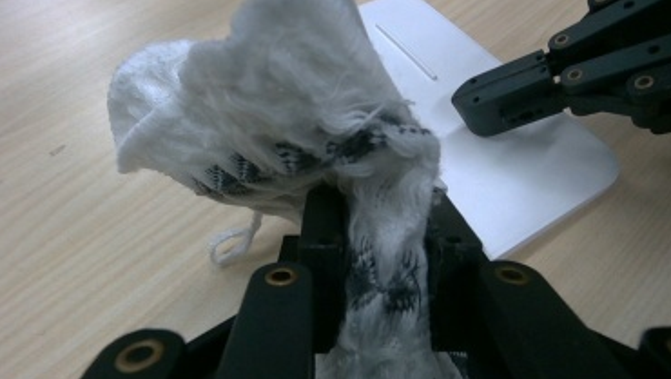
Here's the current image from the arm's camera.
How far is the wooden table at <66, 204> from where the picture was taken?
20.4 cm or so.
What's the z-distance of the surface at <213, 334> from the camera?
It's roughly 7.0 cm from the lens.
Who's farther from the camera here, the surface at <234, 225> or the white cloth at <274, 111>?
That would be the surface at <234, 225>.
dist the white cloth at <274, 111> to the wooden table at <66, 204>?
approx 17.4 cm
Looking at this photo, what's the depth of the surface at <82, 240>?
Somewhere near 19.2 cm.
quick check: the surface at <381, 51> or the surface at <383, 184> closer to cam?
Looks like the surface at <383, 184>.
